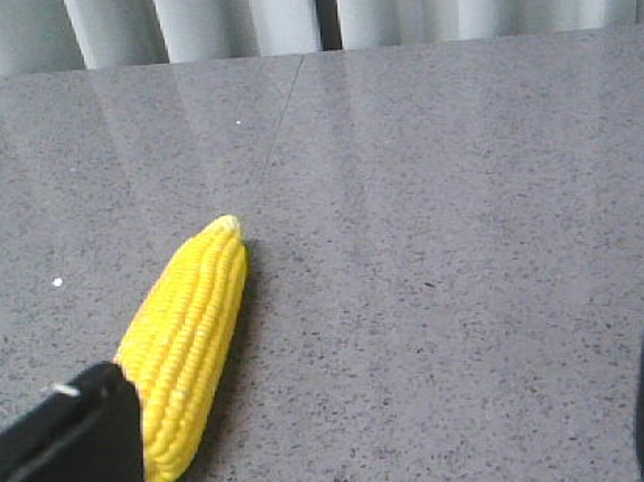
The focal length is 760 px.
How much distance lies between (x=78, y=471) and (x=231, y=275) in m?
0.320

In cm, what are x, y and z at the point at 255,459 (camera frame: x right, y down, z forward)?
(-3.0, 9.9, 35.9)

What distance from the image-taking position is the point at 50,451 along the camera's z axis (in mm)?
92

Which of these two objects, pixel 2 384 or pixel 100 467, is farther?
pixel 2 384

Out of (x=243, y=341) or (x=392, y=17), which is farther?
(x=392, y=17)

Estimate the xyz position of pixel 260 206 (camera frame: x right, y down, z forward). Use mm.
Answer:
(-42, -24, 533)

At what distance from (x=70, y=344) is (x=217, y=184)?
17.0 centimetres

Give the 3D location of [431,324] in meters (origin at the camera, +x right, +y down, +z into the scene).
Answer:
(0.059, 0.045, 0.411)

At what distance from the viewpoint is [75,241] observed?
52.9cm

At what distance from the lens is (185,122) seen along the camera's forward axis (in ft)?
2.158

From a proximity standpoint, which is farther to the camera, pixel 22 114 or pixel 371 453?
pixel 22 114

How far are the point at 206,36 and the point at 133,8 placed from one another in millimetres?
76

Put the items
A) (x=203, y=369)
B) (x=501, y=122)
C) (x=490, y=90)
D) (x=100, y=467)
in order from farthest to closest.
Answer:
(x=490, y=90) → (x=501, y=122) → (x=203, y=369) → (x=100, y=467)

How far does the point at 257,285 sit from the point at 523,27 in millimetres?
433

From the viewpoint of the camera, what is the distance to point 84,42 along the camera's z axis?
0.770 metres

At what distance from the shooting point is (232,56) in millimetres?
793

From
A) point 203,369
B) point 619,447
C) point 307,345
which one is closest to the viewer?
point 619,447

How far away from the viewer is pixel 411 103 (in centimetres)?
62.8

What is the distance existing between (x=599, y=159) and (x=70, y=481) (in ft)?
1.583

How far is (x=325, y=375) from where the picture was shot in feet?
1.290

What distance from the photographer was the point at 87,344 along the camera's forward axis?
43.9 cm

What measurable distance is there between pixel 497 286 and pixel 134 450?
335 millimetres

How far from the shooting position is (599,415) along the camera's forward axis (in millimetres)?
346
